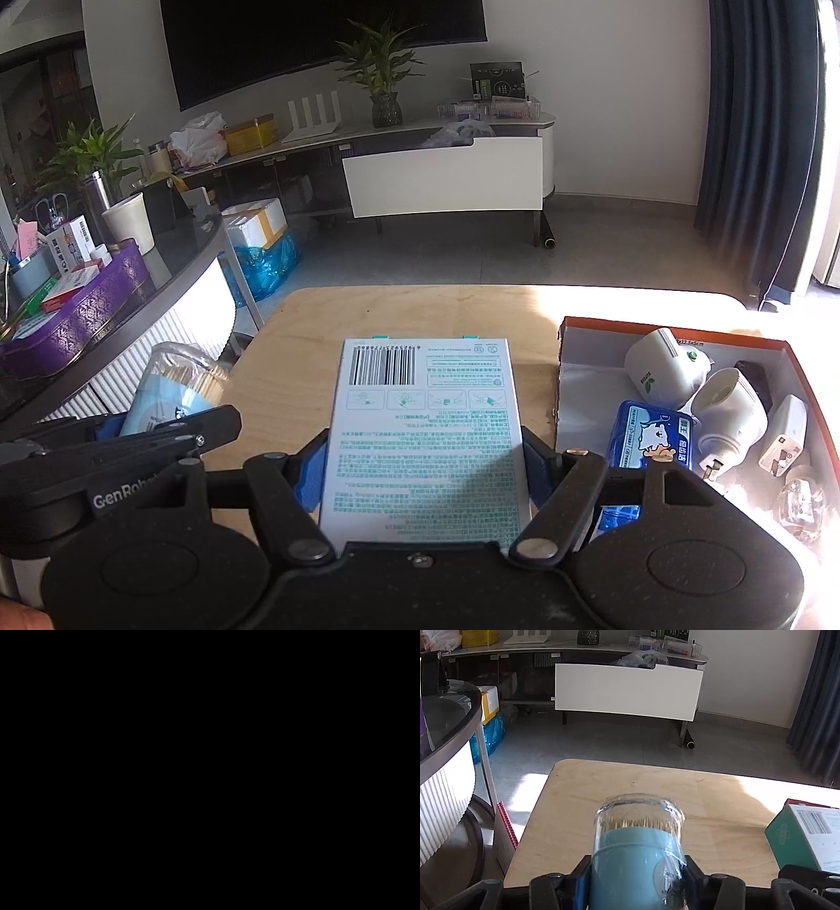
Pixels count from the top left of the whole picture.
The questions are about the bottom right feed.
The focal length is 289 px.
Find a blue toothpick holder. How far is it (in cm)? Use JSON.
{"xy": [635, 873], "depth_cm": 11.2}
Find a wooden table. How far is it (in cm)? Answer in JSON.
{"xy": [716, 804], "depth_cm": 39.4}
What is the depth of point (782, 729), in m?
1.598
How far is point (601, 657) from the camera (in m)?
1.088
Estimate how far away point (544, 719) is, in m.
1.442
